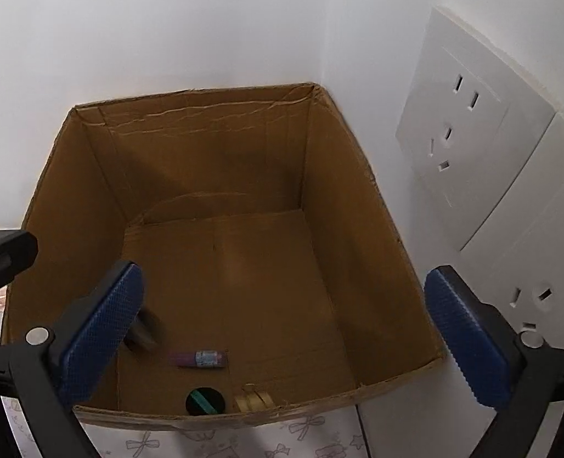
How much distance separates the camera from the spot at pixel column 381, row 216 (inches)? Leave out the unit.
9.3
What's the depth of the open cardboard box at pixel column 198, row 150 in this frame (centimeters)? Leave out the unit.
37.5
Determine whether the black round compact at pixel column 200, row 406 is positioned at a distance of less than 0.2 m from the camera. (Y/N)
N
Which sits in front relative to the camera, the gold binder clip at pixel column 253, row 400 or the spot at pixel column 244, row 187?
gold binder clip at pixel column 253, row 400
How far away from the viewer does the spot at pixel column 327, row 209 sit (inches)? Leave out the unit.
14.4
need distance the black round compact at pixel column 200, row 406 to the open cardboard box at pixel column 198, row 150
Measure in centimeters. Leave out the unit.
28.6
